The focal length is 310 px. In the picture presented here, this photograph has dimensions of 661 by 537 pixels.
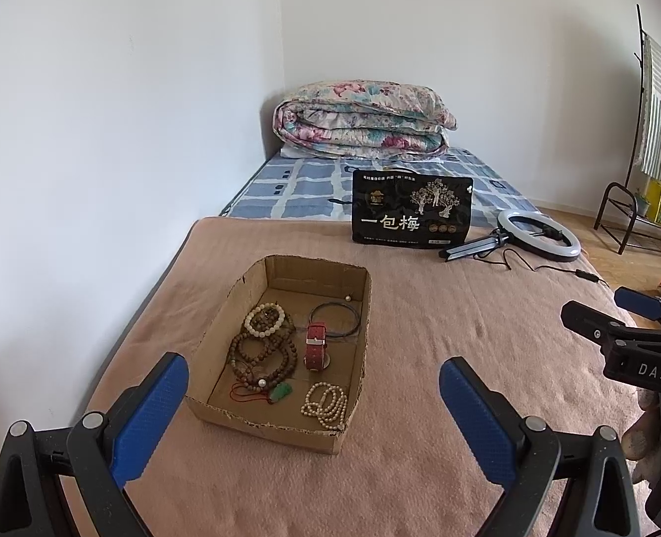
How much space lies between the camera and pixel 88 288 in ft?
1.057

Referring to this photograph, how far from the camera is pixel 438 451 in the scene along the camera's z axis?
0.268 metres

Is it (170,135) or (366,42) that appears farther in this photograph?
(366,42)

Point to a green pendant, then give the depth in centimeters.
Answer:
(281, 391), 32.3 centimeters

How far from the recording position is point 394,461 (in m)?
0.264

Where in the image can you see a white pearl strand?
[326, 406]

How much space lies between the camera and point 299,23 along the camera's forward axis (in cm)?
122.2

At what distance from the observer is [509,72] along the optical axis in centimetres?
126.6

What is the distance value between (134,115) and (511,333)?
2.280ft

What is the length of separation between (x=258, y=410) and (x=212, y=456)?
75 millimetres

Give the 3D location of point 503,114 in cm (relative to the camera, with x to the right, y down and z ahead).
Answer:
(103.6, -90.3, 142.5)

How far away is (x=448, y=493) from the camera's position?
8.96 inches

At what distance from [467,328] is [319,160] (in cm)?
94.2

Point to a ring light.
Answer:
(538,240)

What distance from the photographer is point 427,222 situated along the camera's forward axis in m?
0.567

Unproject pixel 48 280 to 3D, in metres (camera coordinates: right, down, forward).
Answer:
(-0.336, 0.014, 0.247)

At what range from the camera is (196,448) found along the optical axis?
262mm

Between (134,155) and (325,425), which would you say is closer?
(325,425)

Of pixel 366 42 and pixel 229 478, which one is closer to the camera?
pixel 229 478

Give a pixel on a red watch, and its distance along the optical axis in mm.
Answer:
[316,347], 325 mm

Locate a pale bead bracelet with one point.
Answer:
(264, 319)

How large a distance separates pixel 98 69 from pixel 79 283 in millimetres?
306

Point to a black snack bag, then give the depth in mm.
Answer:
(411, 212), 564 mm
